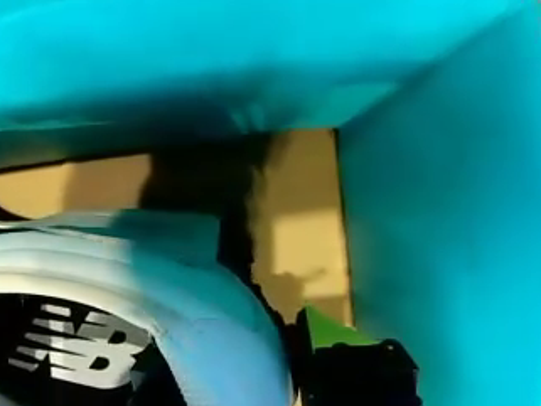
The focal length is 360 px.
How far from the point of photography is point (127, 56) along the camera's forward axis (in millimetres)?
67

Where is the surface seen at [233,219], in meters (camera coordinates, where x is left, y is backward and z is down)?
(0.019, -0.179, 0.009)

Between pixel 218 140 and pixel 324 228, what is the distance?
71mm

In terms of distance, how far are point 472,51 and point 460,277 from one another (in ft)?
0.21

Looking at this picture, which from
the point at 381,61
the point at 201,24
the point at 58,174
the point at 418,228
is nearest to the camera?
the point at 201,24

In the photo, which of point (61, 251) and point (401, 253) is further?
point (401, 253)

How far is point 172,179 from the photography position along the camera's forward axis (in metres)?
0.17

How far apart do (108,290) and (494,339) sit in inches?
3.79

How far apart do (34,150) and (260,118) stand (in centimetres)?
10.5

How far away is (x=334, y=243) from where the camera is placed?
18.6cm

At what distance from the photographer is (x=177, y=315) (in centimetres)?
6.7

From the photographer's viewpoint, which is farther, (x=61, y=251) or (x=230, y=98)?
(x=230, y=98)

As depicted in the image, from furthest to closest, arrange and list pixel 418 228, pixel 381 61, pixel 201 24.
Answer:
pixel 418 228 > pixel 381 61 > pixel 201 24

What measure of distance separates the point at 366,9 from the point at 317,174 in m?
0.13

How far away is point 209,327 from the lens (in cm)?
7.0

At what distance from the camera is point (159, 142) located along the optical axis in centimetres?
16.0

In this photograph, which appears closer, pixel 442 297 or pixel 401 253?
pixel 442 297

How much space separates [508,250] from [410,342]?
0.07 meters

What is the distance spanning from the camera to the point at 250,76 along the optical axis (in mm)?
92

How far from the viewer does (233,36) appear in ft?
0.22

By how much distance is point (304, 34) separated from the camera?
0.227 feet

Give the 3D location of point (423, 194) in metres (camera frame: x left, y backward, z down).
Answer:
(-0.052, -0.113, -0.002)

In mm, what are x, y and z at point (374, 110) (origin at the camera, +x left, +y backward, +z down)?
(-44, -141, -38)
